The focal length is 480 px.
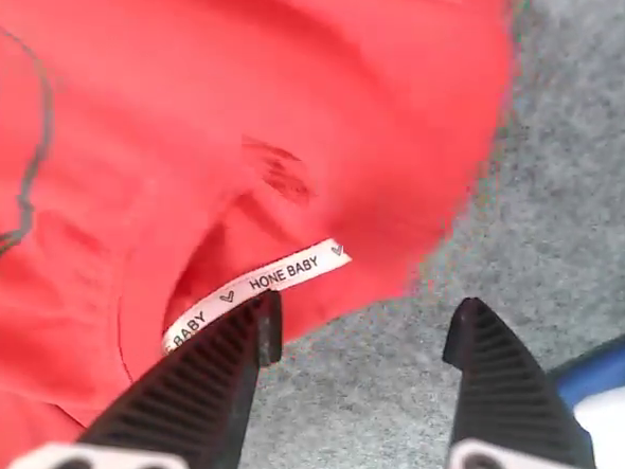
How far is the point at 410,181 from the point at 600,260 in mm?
70

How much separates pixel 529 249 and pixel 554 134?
3.9 cm

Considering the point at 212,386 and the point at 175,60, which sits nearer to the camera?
the point at 212,386

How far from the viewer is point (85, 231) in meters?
0.161

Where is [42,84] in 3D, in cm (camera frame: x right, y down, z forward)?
(-7.9, -4.4, 14.0)

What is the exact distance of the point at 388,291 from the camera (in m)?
0.173

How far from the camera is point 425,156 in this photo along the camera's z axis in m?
0.148

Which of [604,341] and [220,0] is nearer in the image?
[220,0]

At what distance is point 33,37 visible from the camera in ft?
0.445

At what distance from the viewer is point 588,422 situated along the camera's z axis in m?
0.137

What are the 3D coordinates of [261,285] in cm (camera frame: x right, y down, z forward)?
(-1.8, 1.8, 16.6)

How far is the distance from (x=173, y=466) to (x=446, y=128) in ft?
0.375

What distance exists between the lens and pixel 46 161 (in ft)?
0.493

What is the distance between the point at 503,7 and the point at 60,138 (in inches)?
5.22

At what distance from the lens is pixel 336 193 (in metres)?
0.154

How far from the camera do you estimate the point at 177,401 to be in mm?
91

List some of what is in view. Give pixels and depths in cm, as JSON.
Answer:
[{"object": "white neck label", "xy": [253, 282], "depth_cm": 16.5}]

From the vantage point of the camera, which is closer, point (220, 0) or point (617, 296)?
point (220, 0)
